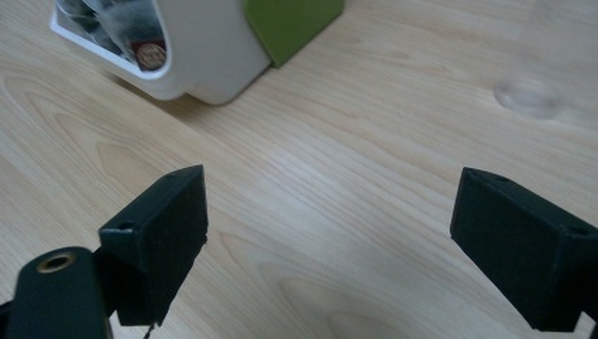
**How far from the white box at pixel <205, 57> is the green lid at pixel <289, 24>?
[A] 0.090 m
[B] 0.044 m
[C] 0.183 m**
[A]

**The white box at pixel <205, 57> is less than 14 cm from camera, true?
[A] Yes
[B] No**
[B]

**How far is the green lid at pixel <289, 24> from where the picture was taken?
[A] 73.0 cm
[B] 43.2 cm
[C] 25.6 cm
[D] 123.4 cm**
[C]

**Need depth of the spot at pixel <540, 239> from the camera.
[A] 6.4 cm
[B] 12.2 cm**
[A]

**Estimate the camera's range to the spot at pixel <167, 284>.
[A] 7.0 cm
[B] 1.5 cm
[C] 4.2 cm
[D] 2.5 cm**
[A]

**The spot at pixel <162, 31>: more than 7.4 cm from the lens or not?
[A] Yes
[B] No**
[A]

